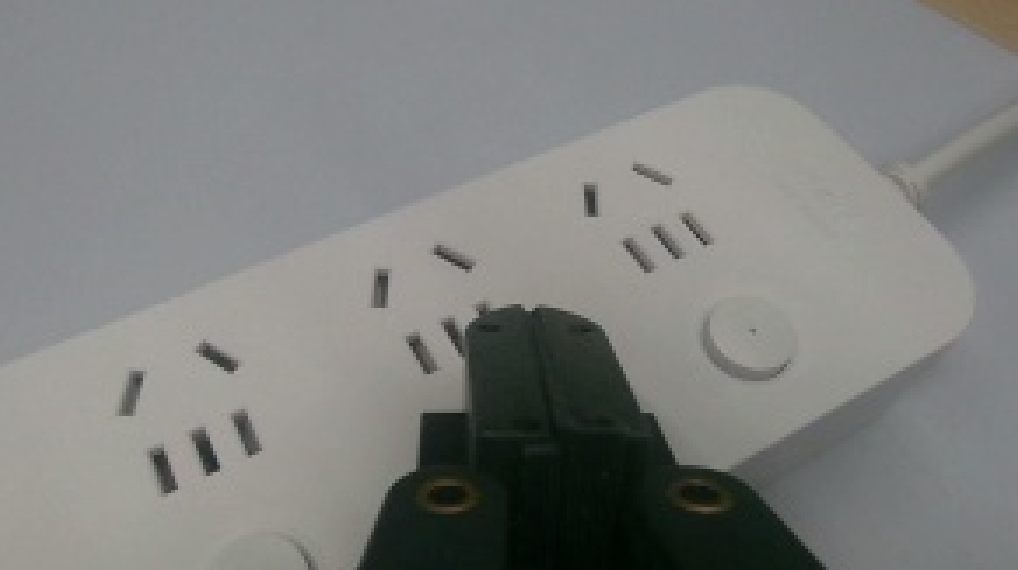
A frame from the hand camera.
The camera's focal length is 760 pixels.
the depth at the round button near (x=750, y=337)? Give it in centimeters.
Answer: 12.3
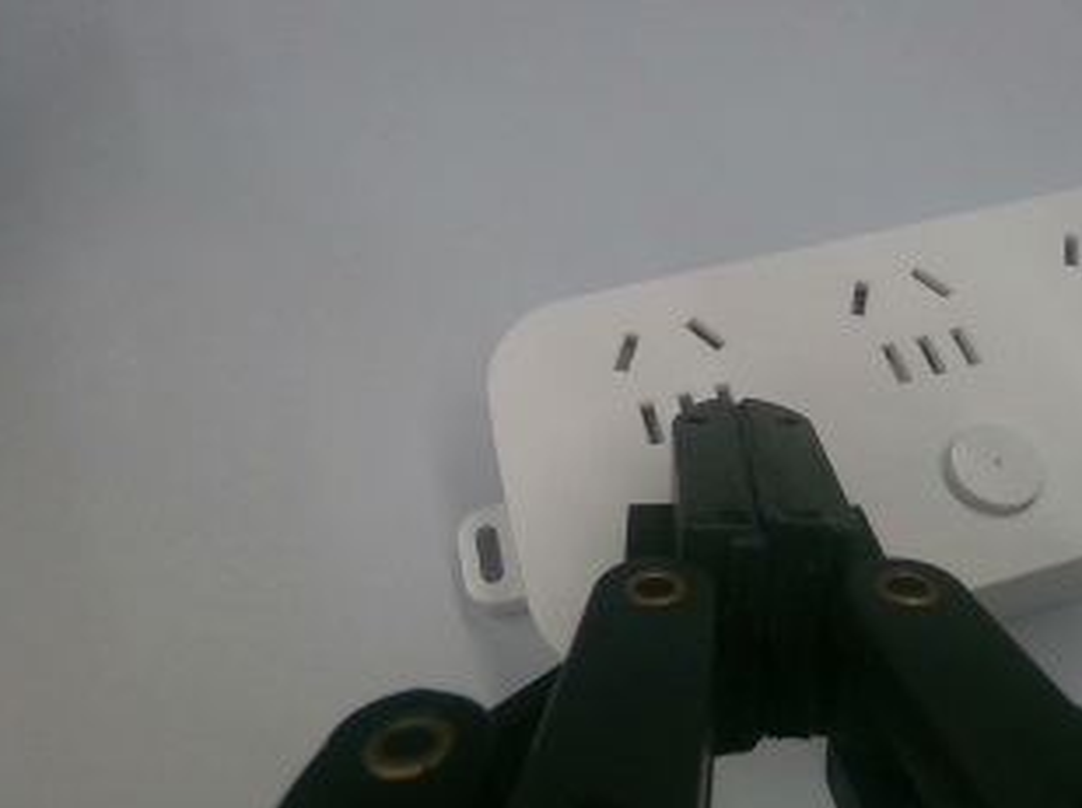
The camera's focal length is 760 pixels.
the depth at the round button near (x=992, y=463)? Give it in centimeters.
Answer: 11.6
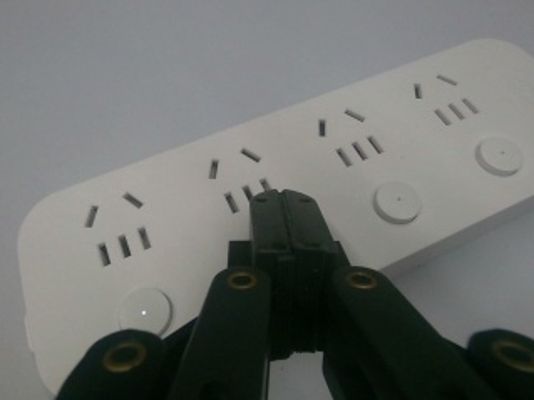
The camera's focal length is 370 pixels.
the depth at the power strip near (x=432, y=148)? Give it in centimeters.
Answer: 12.7
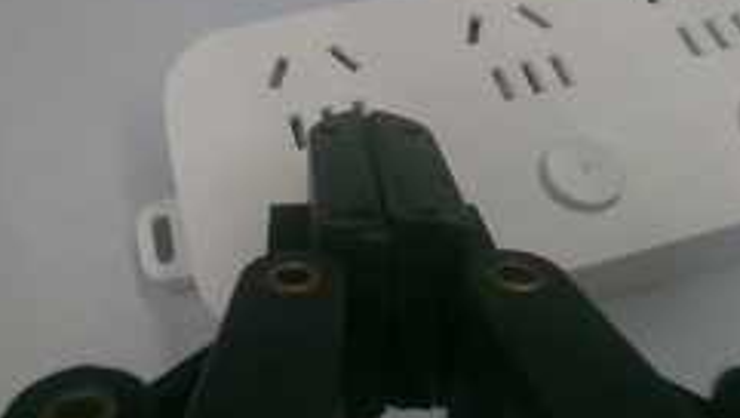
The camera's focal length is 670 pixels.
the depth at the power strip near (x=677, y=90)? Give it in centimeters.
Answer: 13.2
